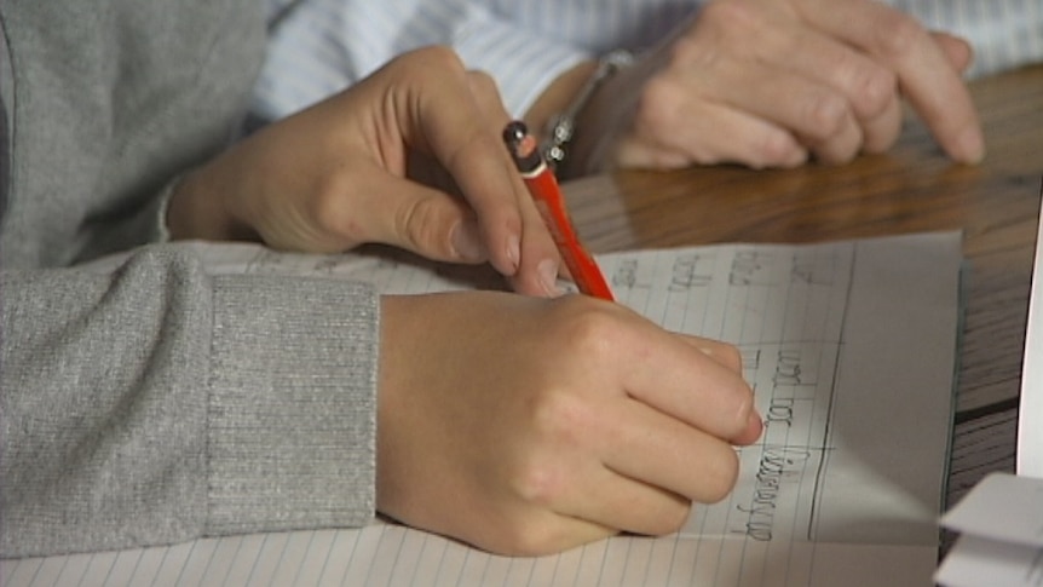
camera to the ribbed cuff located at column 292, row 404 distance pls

about 70.8 centimeters

